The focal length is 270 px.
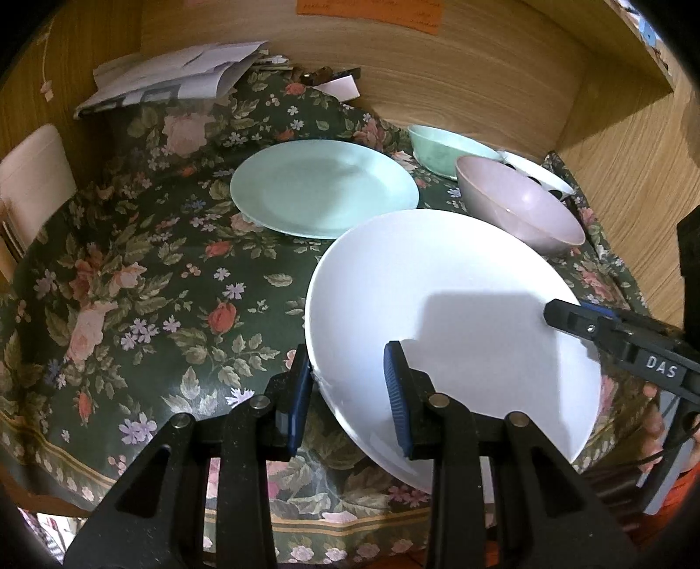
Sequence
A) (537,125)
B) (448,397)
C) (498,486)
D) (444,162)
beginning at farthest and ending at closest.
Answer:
(537,125)
(444,162)
(448,397)
(498,486)

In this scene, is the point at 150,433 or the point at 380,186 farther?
the point at 380,186

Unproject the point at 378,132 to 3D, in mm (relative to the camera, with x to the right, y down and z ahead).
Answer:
(38, -205, 325)

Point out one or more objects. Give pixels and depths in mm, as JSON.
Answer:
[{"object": "white plate", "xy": [451, 315], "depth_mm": 158}, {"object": "mint plate", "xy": [324, 193], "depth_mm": 253}, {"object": "worktop", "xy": [145, 280], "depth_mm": 156}]

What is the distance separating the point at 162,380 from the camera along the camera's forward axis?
0.380 feet

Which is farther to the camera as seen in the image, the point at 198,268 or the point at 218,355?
the point at 198,268

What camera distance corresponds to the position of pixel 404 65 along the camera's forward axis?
0.303m

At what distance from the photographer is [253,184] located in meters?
0.243

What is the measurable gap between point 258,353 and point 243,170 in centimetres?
19.7

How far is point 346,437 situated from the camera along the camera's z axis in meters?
0.117

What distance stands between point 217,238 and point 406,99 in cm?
35.6

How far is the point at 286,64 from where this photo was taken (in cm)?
22.1

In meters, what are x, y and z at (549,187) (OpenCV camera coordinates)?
(0.279, -0.133, 0.283)

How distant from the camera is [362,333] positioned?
0.445 feet

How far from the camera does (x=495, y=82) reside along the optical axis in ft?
1.011

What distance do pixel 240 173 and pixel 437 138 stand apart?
1.006 feet

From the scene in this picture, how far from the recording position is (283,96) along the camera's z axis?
23.4cm

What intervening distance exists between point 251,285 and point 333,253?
62 mm
